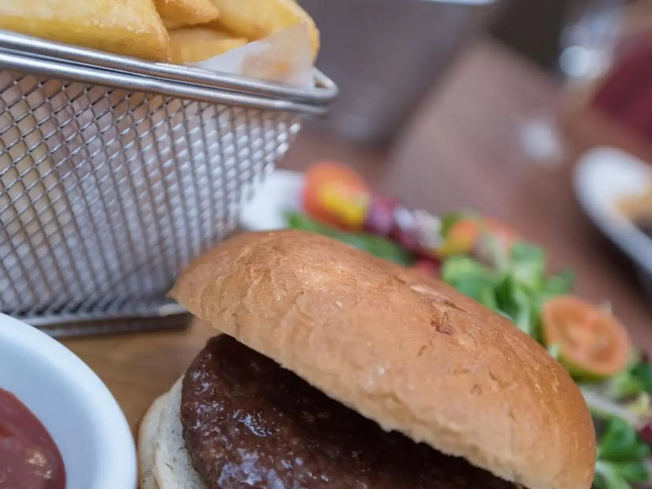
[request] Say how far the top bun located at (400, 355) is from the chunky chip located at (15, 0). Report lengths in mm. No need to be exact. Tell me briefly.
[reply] approx 103 mm
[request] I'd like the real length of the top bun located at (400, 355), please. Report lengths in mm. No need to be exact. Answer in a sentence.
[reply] I'd put the top bun located at (400, 355) at 94 mm.
